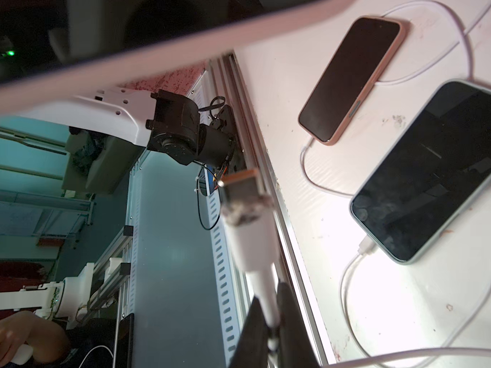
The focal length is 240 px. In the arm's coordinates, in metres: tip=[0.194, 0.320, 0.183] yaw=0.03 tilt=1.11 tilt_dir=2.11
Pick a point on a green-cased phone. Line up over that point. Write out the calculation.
Green-cased phone: at (445, 172)
Going straight down, the gripper lands at: (410, 290)
Error right in the image ≈ 0.049 m
Error up in the image ≈ 0.085 m
Image right, in the arm's axes = (cos(yaw), sin(yaw)) = (cos(0.03), sin(0.03)) = (1.000, 0.030)
Image up, in the arm's axes = (-sin(yaw), cos(yaw)) = (-0.030, 1.000)
Move = error right × image right + error up × image up = 0.049 × (1.000, 0.030) + 0.085 × (-0.030, 1.000) = (0.046, 0.086) m
Target = tip + move = (0.194, 0.320) + (0.046, 0.086) = (0.240, 0.406) m
Length of the move = √(0.046² + 0.086²) = 0.098 m
Lined up before the move (within 0.02 m)? 0.098 ≥ 0.02, so no
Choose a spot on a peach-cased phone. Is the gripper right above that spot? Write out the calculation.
Peach-cased phone: at (352, 79)
Going straight down, the gripper lands at: (410, 290)
Error right in the image ≈ -0.014 m
Error up in the image ≈ 0.214 m
Image right, in the arm's axes = (cos(yaw), sin(yaw)) = (cos(0.03), sin(0.03)) = (1.000, 0.030)
Image up, in the arm's axes = (-sin(yaw), cos(yaw)) = (-0.030, 1.000)
Move = error right × image right + error up × image up = -0.014 × (1.000, 0.030) + 0.214 × (-0.030, 1.000) = (-0.020, 0.214) m
Target = tip + move = (0.194, 0.320) + (-0.020, 0.214) = (0.174, 0.534) m
Length of the move = √((-0.020)² + 0.214²) = 0.215 m
Lined up (within 0.02 m)? 0.215 ≥ 0.02, so no
